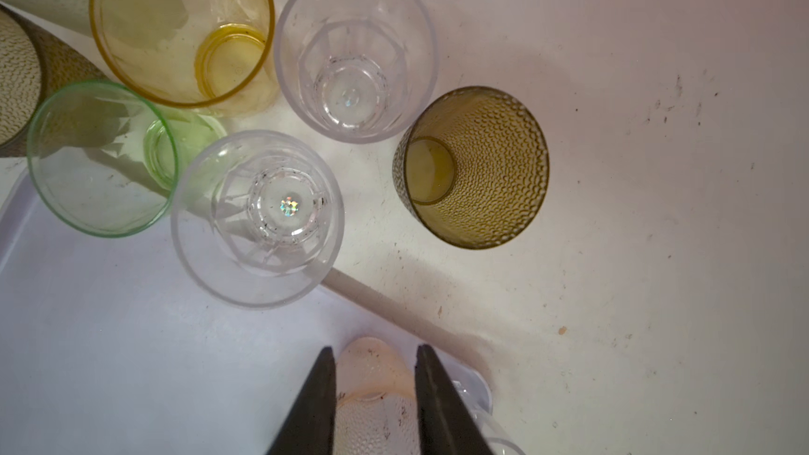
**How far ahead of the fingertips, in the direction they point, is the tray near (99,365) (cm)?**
Approximately 9.0 centimetres

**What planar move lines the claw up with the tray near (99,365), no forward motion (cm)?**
20.7 centimetres left, 13.1 centimetres down

